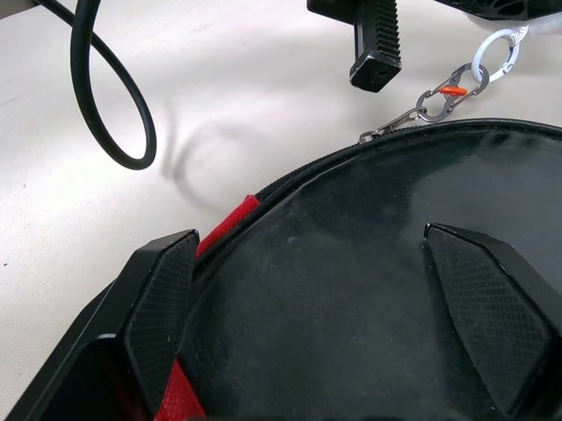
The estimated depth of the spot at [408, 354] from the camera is 3.7 inches.
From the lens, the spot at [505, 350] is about 2.7 inches away.
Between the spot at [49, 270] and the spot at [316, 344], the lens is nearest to the spot at [316, 344].
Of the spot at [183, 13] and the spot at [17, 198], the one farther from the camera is the spot at [183, 13].
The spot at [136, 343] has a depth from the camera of 2.4 inches.
